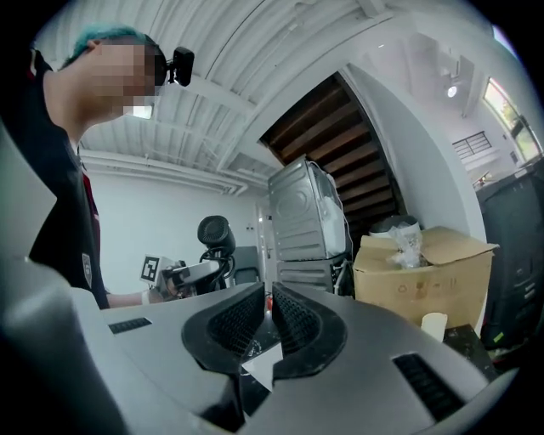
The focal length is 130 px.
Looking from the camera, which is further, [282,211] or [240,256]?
[240,256]

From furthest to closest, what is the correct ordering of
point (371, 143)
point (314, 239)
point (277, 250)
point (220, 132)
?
point (220, 132)
point (371, 143)
point (277, 250)
point (314, 239)

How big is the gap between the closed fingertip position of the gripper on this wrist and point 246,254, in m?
2.326

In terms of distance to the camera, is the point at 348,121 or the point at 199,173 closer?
the point at 348,121

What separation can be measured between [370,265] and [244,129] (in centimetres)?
174.2

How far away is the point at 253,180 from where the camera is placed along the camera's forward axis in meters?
2.340

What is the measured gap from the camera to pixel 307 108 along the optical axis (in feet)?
4.029

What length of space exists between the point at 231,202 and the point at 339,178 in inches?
83.57

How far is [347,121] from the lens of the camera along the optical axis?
1182 millimetres

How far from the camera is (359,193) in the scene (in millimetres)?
1771

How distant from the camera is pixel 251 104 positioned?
1.230 m

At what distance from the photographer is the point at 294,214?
1.038 m

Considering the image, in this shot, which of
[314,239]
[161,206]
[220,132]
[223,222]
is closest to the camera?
[223,222]

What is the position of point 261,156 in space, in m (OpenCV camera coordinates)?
(-0.158, -0.938, 1.887)

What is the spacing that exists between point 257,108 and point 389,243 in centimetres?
171.2

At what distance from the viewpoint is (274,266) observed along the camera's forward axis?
9.142 ft

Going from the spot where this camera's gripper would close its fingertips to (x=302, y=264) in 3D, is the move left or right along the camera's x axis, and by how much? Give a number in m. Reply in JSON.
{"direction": "right", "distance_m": 0.239}

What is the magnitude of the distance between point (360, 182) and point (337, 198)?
99.5 centimetres

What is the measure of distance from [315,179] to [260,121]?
3.273 ft

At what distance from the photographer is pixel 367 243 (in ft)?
2.522

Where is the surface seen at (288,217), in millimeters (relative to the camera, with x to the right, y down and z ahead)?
(144, 9, 1078)

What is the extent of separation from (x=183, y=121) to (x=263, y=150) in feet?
3.919

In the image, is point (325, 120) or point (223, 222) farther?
point (325, 120)

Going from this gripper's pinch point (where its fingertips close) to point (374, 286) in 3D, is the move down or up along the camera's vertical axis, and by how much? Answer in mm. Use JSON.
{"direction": "down", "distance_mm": 214}

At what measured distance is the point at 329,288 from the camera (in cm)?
73.9

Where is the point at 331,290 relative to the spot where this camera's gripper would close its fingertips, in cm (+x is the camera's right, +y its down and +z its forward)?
(39.4, 42.9, 61.8)

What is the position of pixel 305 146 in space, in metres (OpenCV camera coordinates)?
(0.465, -0.965, 1.600)
